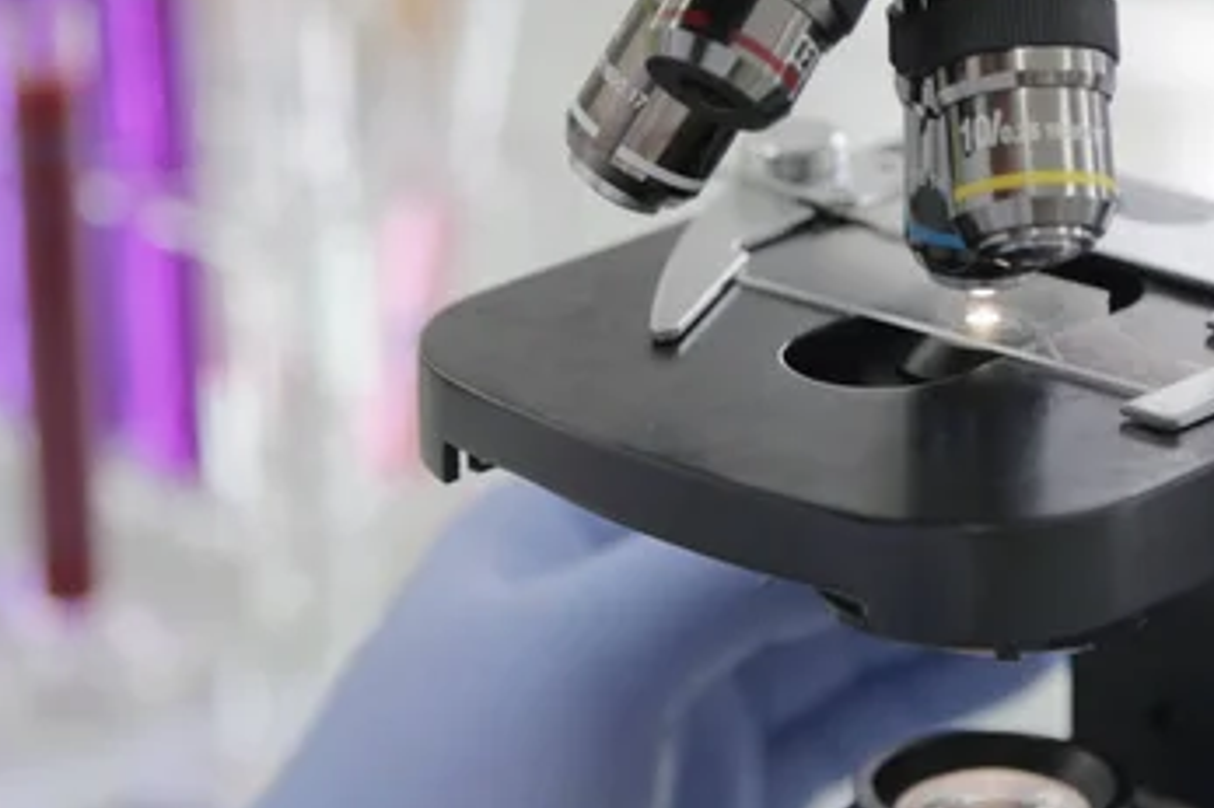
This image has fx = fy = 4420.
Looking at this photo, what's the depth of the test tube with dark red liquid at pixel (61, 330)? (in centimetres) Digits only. 85.0
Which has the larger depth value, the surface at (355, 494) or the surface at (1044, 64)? surface at (355, 494)
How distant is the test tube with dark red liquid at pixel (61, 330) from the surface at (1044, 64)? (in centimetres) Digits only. 42.9
